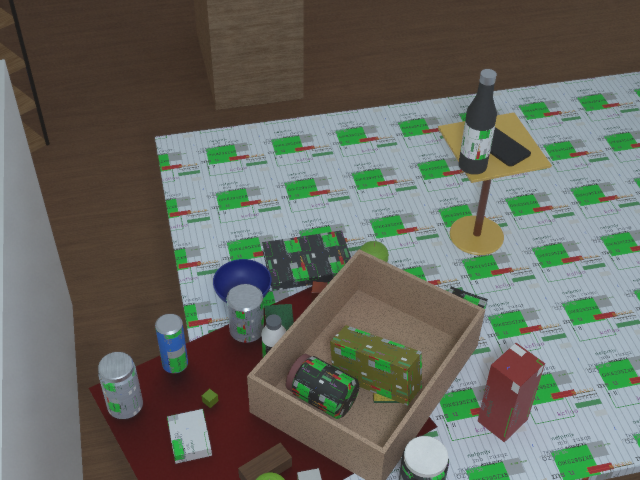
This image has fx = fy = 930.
Q1. the depth at the box at 378,364?
A) 2 ft B) 3 ft C) 1 ft D) 6 ft
A1. D

Q2. i need the depth for the block at 266,463
A) 10 ft B) 3 ft C) 6 ft D) 2 ft
A2. C

Q3. In this picture, how far from the camera is the bottle at 479,127?
A) 10 ft B) 6 ft
A3. B

